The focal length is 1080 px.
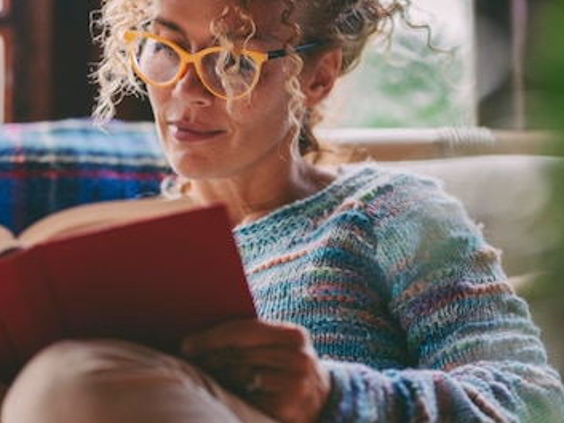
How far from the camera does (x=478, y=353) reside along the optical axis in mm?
1141

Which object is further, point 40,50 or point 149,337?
point 40,50

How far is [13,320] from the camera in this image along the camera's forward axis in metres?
0.91

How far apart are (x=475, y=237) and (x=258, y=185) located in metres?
0.31

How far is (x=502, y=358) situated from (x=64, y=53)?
121 cm

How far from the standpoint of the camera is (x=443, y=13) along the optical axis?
2279 mm

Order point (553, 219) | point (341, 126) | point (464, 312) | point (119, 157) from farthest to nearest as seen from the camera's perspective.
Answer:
point (341, 126) → point (119, 157) → point (464, 312) → point (553, 219)

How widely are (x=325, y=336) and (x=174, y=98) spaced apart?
34 centimetres

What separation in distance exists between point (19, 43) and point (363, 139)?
0.73 meters

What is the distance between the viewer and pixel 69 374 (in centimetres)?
84

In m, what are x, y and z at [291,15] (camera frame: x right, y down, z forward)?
(0.01, -0.24, 1.32)

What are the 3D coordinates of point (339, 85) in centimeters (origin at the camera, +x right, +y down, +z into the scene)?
(8, -18, 155)

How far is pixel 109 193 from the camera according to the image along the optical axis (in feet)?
5.31

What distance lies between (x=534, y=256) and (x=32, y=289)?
0.54 meters

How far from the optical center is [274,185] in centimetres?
140

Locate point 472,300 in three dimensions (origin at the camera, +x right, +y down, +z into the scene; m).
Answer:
(0.20, 0.10, 1.17)

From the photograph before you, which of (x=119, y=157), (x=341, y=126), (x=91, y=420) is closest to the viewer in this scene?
(x=91, y=420)

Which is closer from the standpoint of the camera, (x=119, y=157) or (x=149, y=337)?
(x=149, y=337)

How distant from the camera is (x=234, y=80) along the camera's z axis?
1.28 metres

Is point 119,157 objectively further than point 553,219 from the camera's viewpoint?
Yes

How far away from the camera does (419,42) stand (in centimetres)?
199

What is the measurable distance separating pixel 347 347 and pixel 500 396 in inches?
7.8

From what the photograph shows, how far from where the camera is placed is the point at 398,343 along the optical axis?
48.5 inches
